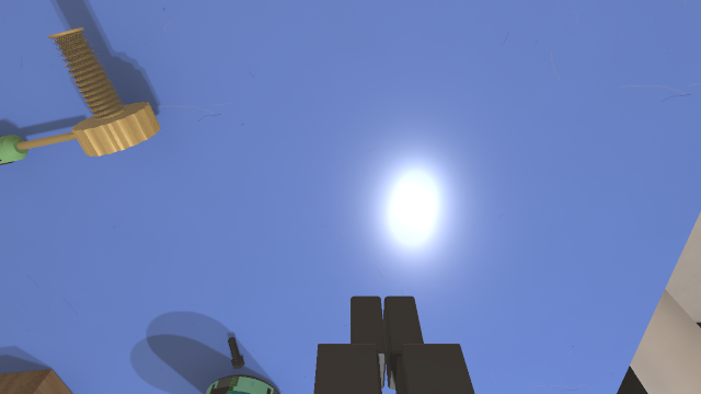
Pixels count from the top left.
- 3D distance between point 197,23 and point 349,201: 12.8 centimeters
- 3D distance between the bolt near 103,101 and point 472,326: 28.1 centimeters
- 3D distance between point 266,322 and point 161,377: 12.1 centimeters
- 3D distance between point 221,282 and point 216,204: 6.7 centimeters
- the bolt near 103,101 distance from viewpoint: 19.9 centimeters
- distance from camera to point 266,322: 31.1 centimeters
